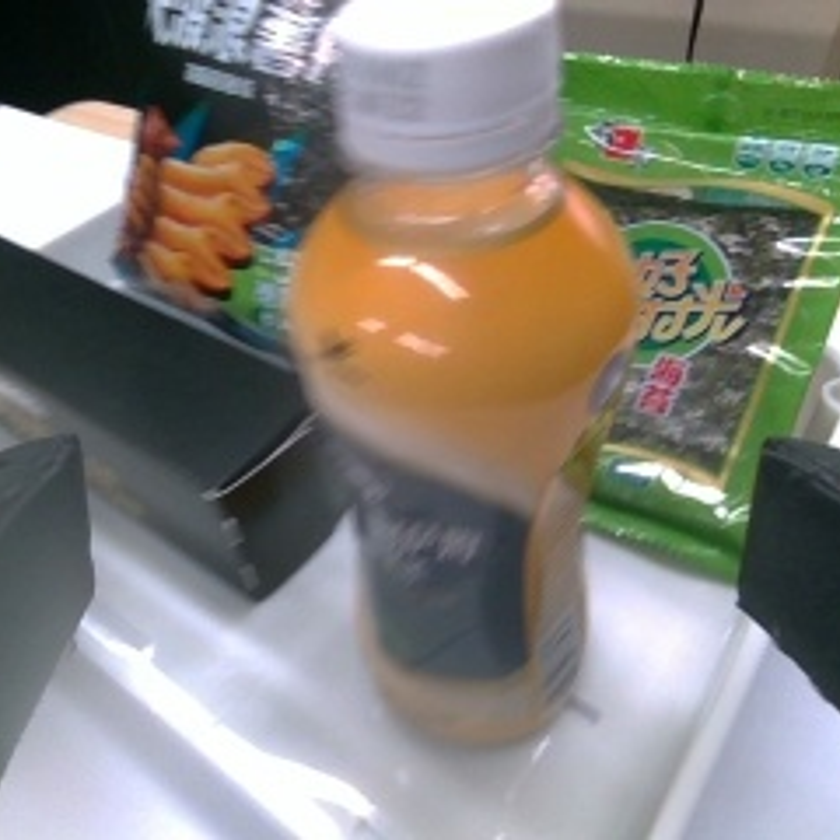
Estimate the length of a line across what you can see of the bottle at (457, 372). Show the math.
True span ≈ 5.4 cm
Opposite edges: (302, 372), (621, 372)
Apparent span = 621 - 302 = 319 px
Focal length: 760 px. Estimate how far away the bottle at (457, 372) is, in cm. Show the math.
Distance from the camera = focal length × true span / apparent span = 760 × 5.4 / 319 = 12.9 cm
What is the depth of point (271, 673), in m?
0.22
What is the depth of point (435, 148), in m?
0.11
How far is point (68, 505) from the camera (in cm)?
9.0
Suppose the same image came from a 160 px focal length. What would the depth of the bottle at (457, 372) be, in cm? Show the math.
Distance from the camera = focal length × true span / apparent span = 160 × 5.4 / 319 = 2.7 cm
